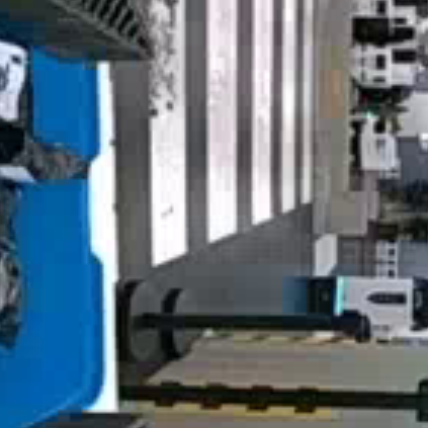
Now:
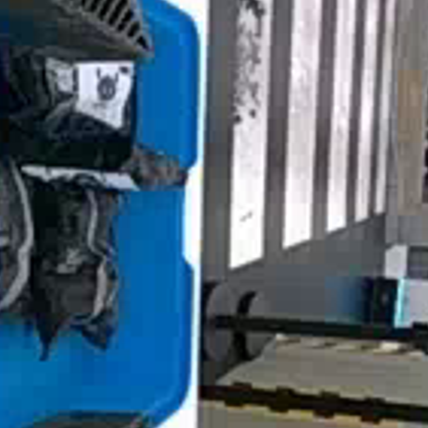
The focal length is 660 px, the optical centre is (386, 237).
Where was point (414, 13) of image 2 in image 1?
[333, 1]
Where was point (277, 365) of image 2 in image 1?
[208, 362]
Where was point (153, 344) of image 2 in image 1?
[62, 340]
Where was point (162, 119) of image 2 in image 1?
[61, 111]
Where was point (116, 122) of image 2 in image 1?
[10, 114]
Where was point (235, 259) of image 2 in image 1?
[158, 256]
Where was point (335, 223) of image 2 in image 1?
[261, 215]
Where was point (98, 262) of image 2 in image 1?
out of view
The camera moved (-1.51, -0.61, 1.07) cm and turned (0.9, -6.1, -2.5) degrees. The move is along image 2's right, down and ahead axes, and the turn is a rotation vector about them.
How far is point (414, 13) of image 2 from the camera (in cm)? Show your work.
Same point in image 1: (333, 1)
Lens distortion: small
Without the rotation = (333, 1) rotated by (-0.9, 6.1, 2.5) degrees = (413, 13)
Shift in x = 413 - 414 = -1 px, too small to triangulate
Depth ≈ 742.9 cm
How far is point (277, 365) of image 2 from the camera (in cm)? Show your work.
Same point in image 1: (208, 362)
Lens distortion: small
Without the rotation = (208, 362) rotated by (-0.9, 6.1, 2.5) degrees = (276, 364)
Shift in x = 276 - 277 = -1 px, too small to triangulate
Depth ≈ 301.8 cm
